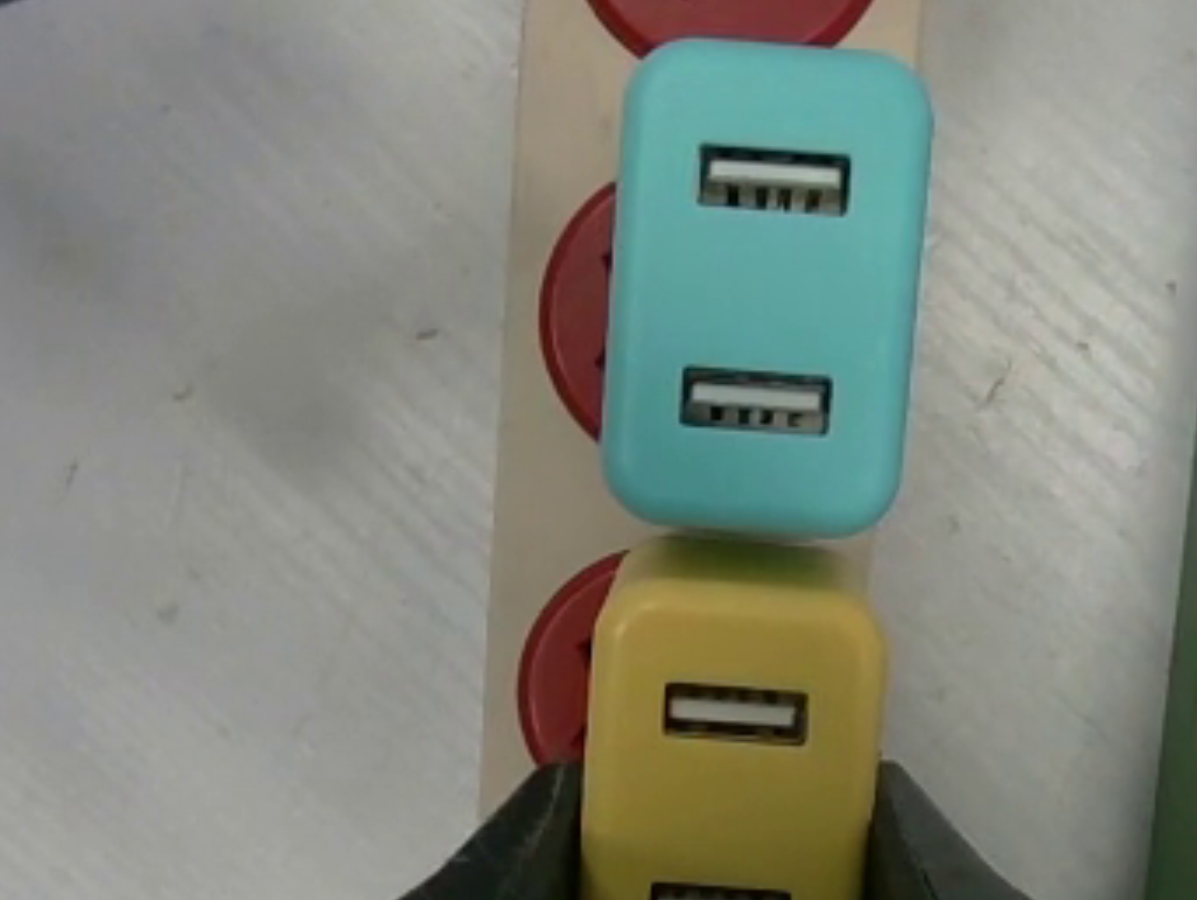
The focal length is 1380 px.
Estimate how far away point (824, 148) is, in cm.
11.4
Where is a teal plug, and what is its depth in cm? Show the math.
Pixel: (771, 162)
Edge pixels: (742, 530), (786, 45)
Size in pixels = √((786 - 742)² + (530 - 45)²) = 487 px
Physical size ≈ 4.0 cm
Distance = focal length × physical size / size in pixels = 1380 × 4.0 / 487 = 11.3 cm
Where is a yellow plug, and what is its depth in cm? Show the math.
Pixel: (733, 653)
Edge pixels: (587, 771), (874, 790)
Size in pixels = √((874 - 587)² + (790 - 771)²) = 288 px
Physical size ≈ 2.6 cm
Distance = focal length × physical size / size in pixels = 1380 × 2.6 / 288 = 12.5 cm
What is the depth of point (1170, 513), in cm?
18.9
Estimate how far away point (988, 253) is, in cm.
18.5
